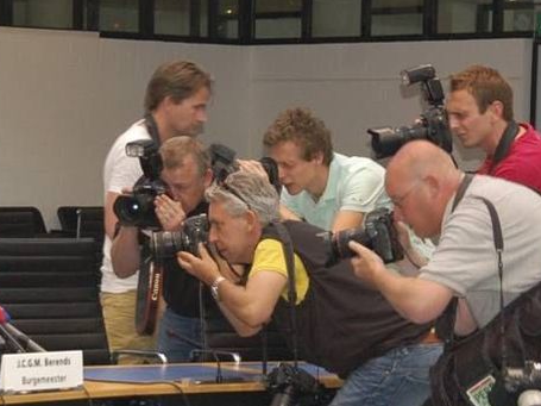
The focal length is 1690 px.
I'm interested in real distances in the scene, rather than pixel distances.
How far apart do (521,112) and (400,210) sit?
7.55 meters

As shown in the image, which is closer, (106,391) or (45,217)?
(106,391)

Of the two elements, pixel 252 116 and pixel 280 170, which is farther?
pixel 252 116

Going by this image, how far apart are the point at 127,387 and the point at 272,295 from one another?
0.58 m

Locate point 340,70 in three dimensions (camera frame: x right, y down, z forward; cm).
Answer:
(53, -100, 1283)

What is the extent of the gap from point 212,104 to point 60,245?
6830 millimetres

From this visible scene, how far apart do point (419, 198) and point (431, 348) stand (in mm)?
913

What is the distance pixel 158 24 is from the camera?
13116 millimetres

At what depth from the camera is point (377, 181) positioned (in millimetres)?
5809

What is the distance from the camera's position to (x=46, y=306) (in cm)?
618

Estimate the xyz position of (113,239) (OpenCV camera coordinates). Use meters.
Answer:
(-0.54, 0.13, 5.85)

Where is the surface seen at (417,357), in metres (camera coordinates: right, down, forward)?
(0.44, 0.46, 5.11)

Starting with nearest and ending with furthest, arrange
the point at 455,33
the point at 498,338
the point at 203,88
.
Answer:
the point at 498,338 → the point at 203,88 → the point at 455,33

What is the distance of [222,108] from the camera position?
13.2m

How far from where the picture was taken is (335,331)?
5096 millimetres

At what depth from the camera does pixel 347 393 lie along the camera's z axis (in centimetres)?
520

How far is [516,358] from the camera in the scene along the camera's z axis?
4.13 metres

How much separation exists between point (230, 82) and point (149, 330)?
7.51 meters

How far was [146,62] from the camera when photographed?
12954mm

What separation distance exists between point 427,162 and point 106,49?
858cm

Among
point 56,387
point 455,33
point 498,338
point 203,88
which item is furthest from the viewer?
point 455,33

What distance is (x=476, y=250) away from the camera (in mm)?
4130

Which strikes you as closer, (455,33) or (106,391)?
(106,391)
